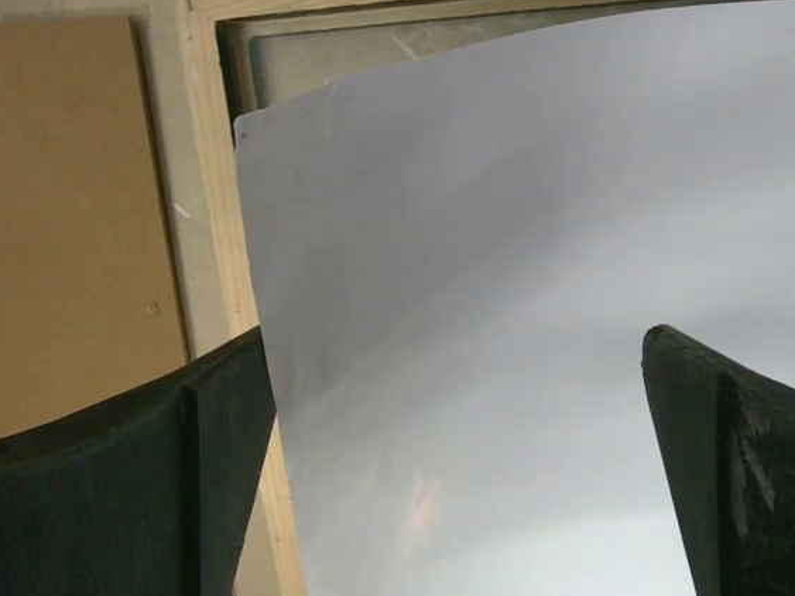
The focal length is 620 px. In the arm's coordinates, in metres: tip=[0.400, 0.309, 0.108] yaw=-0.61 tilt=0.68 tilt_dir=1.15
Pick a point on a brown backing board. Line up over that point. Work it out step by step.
Brown backing board: at (19, 300)
Where the gripper would land: (499, 264)
Error right in the picture ≈ -0.214 m
Error up in the picture ≈ -0.022 m
Picture right, in the arm's axes = (cos(yaw), sin(yaw)) = (cos(-0.61), sin(-0.61)) = (0.820, -0.573)
Picture up, in the arm's axes = (-sin(yaw), cos(yaw)) = (0.573, 0.820)
Move = error right × picture right + error up × picture up = -0.214 × (0.820, -0.573) + (-0.022) × (0.573, 0.820) = (-0.188, 0.105) m
New position = tip + move = (0.400, 0.309) + (-0.188, 0.105) = (0.212, 0.414) m
Distance to move = √((-0.188)² + 0.105²) = 0.215 m
Lined up to begin with (within 0.02 m)? 0.215 ≥ 0.02, so no
